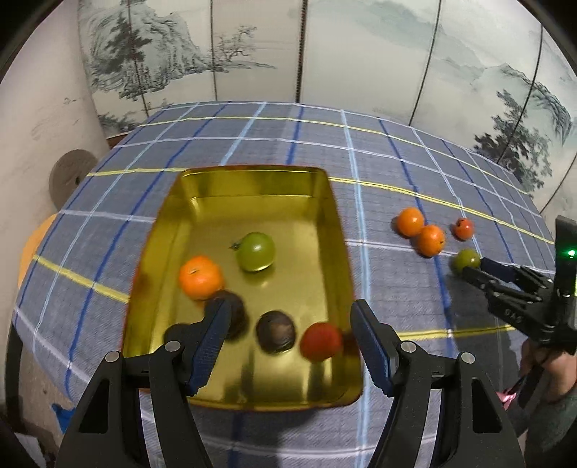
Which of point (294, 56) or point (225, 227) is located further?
point (294, 56)

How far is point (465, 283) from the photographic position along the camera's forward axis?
0.711ft

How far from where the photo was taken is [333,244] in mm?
218

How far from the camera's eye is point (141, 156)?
1.140 feet

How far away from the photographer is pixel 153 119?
464 millimetres

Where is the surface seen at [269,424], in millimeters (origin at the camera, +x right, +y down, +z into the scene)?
(-16, 146, 134)

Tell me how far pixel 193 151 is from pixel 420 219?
0.38 metres

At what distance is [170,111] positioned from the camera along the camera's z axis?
19.34 inches

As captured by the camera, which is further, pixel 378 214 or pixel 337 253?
pixel 378 214

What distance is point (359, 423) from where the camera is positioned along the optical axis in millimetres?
134

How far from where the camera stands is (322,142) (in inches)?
14.88

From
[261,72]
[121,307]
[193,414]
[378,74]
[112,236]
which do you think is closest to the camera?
[193,414]

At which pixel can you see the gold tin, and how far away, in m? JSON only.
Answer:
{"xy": [326, 230], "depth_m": 0.245}

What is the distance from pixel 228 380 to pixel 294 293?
0.10 metres

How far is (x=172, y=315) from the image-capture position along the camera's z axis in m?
0.18

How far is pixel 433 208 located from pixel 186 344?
0.36m

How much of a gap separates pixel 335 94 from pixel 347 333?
890 millimetres

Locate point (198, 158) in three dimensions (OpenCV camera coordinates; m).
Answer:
(-0.154, -0.144, 0.333)
